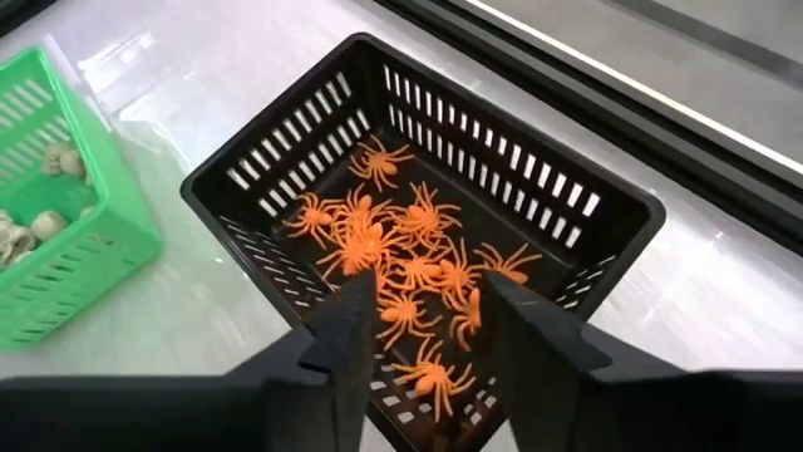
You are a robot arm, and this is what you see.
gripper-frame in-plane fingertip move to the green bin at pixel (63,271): Left: 16.8 cm / down: 3.2 cm.
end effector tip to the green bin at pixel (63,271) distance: 18.6 cm.
